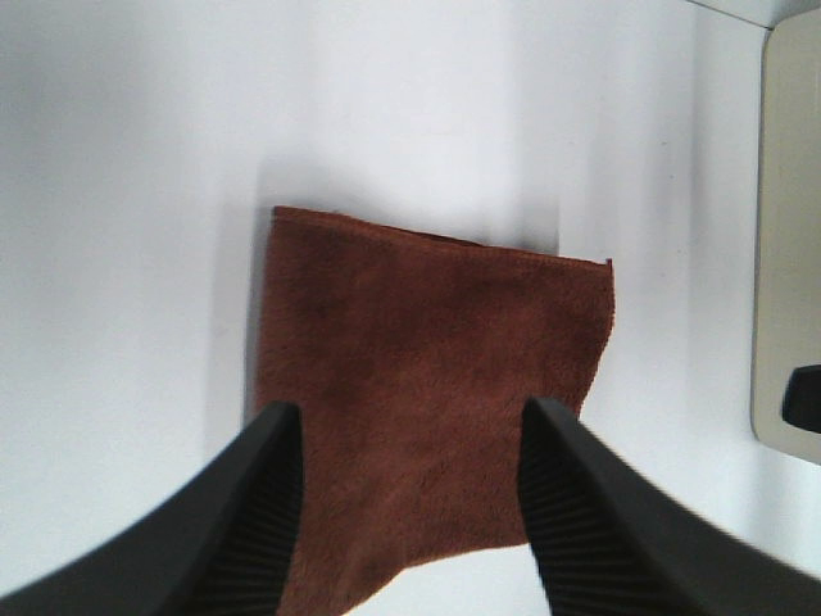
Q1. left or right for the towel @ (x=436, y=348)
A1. right

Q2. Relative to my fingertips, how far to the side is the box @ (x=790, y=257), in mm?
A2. right by 261

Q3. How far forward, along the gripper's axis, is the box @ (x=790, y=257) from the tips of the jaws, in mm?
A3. 301

